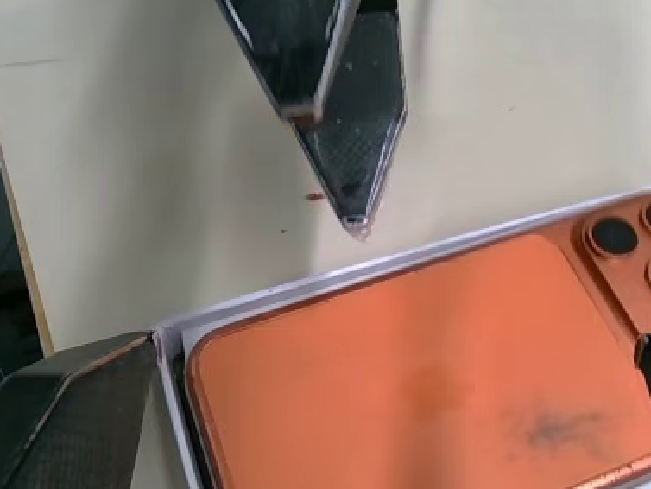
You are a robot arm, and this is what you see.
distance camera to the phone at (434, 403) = 187 millimeters.
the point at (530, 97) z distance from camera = 276 millimeters.
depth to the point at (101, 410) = 79 millimeters.
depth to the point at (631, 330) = 202 millimeters.
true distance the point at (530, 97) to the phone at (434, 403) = 146 millimeters.
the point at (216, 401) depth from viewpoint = 193 millimeters.
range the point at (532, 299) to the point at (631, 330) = 31 millimeters.
